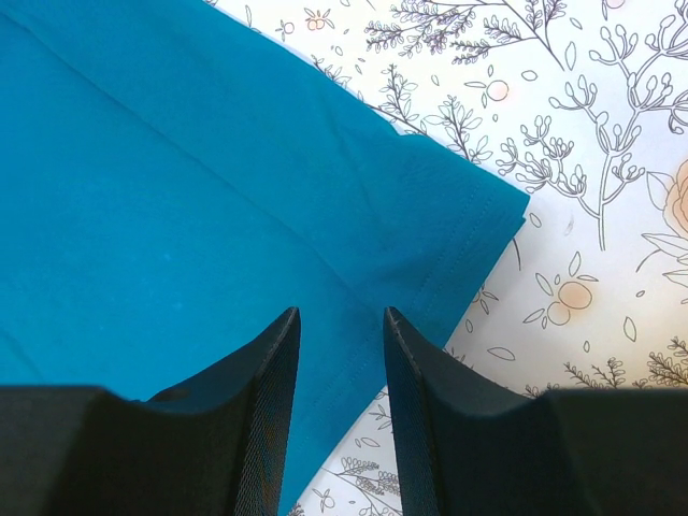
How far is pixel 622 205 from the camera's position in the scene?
0.557 feet

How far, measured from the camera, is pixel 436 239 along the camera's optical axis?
18.6 cm

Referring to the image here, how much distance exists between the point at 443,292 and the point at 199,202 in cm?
13.6

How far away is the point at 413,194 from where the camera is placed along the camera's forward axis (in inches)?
7.44

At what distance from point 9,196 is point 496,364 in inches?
12.18

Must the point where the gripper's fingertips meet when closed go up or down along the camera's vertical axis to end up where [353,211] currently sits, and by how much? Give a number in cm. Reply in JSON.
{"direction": "up", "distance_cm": 4.3}

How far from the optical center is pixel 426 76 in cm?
19.2

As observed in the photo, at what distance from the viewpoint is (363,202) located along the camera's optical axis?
19.8 centimetres

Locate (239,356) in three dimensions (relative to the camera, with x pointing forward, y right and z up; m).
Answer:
(0.099, -0.025, -0.022)

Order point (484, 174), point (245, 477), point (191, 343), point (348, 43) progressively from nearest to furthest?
1. point (245, 477)
2. point (484, 174)
3. point (348, 43)
4. point (191, 343)

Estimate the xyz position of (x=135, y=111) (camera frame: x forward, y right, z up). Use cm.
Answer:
(23.5, -11.7, 8.5)

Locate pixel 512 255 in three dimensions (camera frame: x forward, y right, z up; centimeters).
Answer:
(18.3, 7.3, 0.3)

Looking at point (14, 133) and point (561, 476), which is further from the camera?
point (14, 133)

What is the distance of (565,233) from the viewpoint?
176 millimetres

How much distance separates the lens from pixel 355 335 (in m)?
0.203

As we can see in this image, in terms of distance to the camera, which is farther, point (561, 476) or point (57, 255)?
point (57, 255)

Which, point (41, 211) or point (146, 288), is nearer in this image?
point (146, 288)

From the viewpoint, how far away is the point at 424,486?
7.2 cm

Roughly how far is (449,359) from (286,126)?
15.2cm

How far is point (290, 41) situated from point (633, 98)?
0.514ft

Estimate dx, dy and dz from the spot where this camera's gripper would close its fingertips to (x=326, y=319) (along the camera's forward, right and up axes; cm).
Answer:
(5.7, -0.7, -0.9)

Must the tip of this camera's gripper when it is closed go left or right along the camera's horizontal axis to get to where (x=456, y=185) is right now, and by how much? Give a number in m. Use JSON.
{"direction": "right", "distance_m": 0.050}

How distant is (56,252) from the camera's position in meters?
0.259

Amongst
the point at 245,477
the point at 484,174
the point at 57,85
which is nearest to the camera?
the point at 245,477

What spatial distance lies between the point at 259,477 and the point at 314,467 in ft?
0.469

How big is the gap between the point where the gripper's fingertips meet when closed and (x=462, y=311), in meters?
0.066

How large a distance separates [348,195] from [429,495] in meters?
0.149
